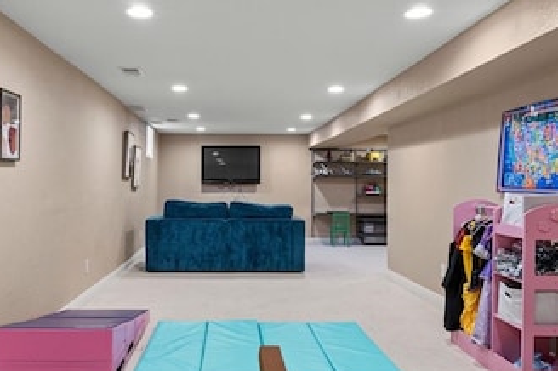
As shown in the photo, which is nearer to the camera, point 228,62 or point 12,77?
point 12,77

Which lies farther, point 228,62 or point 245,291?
point 245,291

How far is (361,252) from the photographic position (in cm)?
897

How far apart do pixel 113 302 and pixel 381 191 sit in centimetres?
702

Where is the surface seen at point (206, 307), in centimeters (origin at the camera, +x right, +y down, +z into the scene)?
(-77, 126, 474)

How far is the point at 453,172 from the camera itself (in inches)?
191

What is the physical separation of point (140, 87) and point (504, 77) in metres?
3.72

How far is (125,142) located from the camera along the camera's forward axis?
6502mm

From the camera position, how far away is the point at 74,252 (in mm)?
4447

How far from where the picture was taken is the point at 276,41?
3.71 meters

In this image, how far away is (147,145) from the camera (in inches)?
342

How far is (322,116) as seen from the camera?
7.81 meters

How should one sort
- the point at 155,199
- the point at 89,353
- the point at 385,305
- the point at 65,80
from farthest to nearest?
the point at 155,199 → the point at 385,305 → the point at 65,80 → the point at 89,353

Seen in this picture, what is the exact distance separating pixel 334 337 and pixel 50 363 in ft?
7.06

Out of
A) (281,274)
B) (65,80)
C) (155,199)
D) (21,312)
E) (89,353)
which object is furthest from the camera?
(155,199)

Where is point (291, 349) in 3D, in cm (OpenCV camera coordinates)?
(7, 124, 352)

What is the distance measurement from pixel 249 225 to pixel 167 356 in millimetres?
3422

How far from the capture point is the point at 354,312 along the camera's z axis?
15.6ft

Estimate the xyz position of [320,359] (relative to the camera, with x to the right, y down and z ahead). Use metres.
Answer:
(0.27, 1.23, 3.32)

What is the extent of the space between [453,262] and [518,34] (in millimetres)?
1759

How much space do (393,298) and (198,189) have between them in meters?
6.17

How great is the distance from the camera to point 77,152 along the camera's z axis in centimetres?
451
